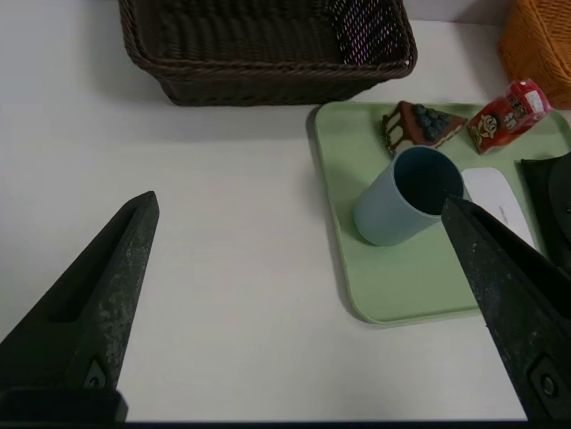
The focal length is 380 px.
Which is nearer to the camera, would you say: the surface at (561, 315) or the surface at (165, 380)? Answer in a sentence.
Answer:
The nearer one is the surface at (561, 315).
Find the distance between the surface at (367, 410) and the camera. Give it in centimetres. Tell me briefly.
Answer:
Somewhere near 36.0 centimeters.
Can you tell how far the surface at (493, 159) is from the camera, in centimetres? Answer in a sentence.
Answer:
It's 51.3 centimeters away.
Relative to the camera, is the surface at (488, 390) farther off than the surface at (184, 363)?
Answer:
yep
